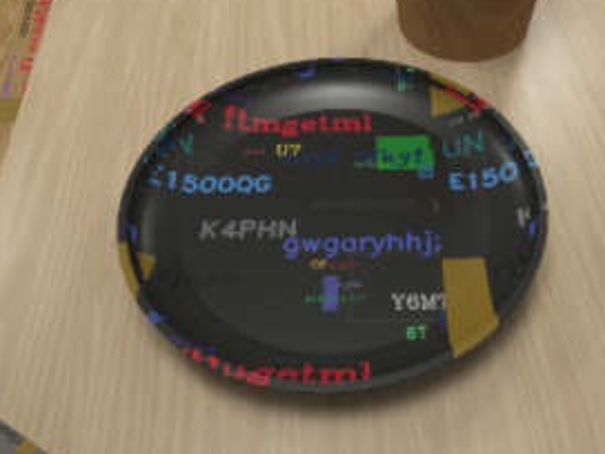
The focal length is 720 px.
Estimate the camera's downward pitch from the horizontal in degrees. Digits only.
52
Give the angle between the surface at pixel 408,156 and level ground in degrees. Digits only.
0
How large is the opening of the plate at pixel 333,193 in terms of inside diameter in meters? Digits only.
0.21
